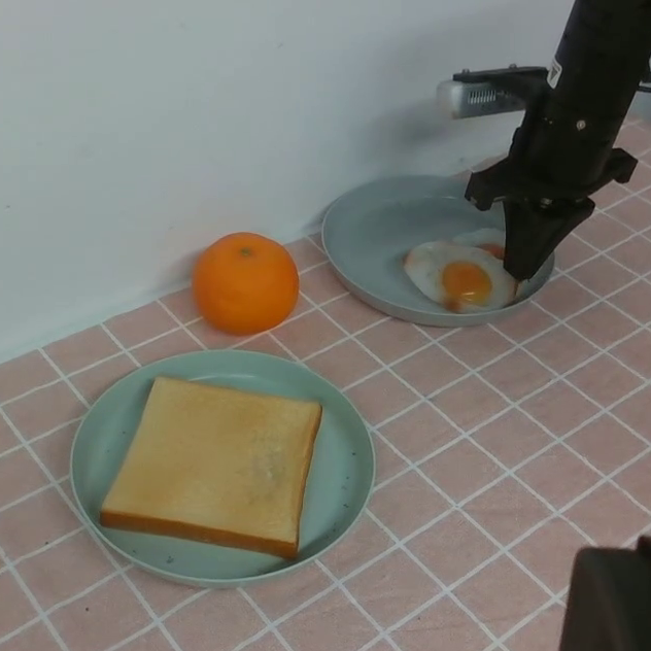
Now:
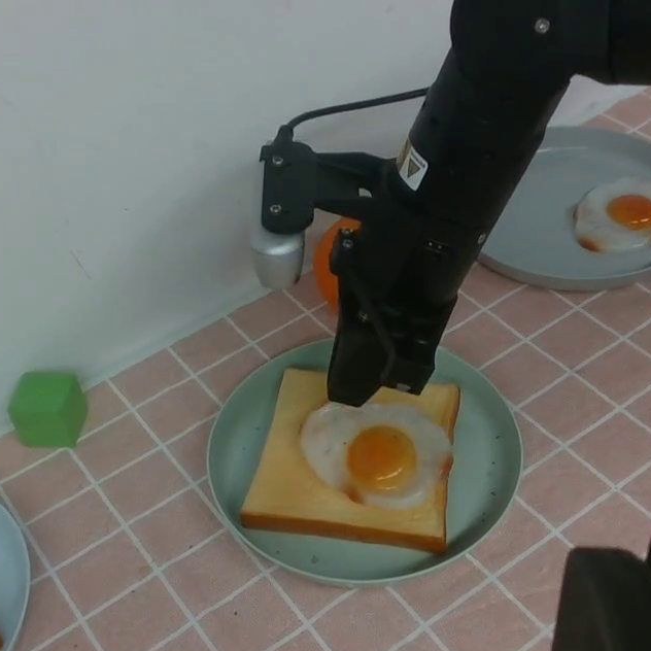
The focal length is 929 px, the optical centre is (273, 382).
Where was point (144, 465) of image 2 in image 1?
[5, 461]
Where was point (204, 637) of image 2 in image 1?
[53, 630]
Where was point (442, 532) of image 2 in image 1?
[295, 538]
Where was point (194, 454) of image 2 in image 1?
[57, 454]
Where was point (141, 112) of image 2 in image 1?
[31, 112]
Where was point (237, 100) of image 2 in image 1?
[127, 112]
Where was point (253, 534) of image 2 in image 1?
[112, 532]
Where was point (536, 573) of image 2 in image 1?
[378, 580]
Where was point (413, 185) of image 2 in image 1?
moved
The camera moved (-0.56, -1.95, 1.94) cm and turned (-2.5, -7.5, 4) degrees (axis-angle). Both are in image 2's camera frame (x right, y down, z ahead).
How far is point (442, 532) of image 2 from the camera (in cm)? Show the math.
In image 1: (295, 538)
Lens distortion: small
Without the rotation = (295, 538) rotated by (2.5, 7.5, -4) degrees = (427, 492)
Disparity in y = 492 - 532 = -40 px
Pixels from centre = 492 - 382 = 110 px
Depth = (focal length * move down - pixels from centre * move ahead) / disparity = (929 * (-1.95) - 110 * 1.94) / (-40) = (-1811.55 - 213.4) / (-40) = -2024.95 / (-40) = 50.6 cm
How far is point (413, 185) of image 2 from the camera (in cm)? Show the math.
In image 1: it moved, so can't triangulate
Estimated depth ≈ 40.0 cm
